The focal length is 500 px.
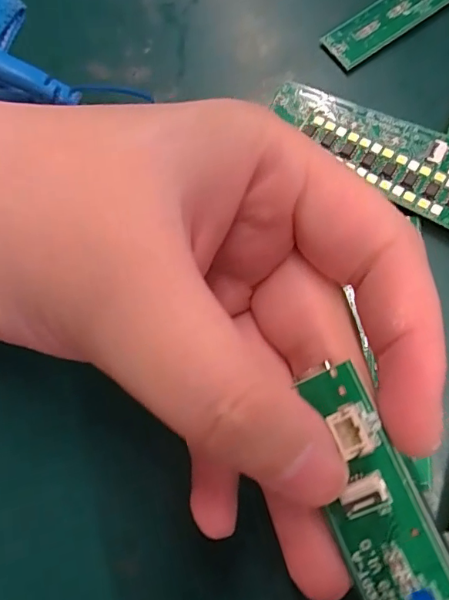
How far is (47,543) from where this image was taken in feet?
0.50

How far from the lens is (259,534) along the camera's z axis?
139 mm

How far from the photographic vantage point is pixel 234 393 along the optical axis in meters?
0.08

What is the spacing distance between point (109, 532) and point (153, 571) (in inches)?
0.66

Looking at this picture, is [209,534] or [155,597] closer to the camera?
[209,534]

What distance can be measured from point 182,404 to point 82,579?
4.03 inches

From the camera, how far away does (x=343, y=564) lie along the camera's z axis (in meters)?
0.09

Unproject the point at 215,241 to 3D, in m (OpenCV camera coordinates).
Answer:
(-0.002, -0.012, 0.097)

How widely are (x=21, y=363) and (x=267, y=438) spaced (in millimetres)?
83

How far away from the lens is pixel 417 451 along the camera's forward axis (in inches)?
3.45

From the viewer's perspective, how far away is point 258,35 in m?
0.19

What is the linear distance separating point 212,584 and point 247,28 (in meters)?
0.20

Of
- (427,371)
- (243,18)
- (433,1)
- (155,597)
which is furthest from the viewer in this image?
(243,18)

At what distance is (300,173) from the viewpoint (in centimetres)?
9.5

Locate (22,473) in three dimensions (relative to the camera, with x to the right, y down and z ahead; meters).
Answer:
(-0.059, 0.051, 0.152)

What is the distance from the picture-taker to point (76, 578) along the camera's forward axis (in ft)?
0.49

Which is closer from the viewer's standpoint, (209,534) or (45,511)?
(209,534)

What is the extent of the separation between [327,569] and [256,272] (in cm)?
6.0

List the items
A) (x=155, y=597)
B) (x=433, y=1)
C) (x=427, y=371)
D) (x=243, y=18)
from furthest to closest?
(x=243, y=18) → (x=433, y=1) → (x=155, y=597) → (x=427, y=371)

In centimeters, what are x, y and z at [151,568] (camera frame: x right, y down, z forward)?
(-2.1, 7.7, 14.6)

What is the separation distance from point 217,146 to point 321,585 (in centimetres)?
8.5

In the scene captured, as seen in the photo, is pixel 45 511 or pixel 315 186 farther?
pixel 45 511

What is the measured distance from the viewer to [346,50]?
178 millimetres
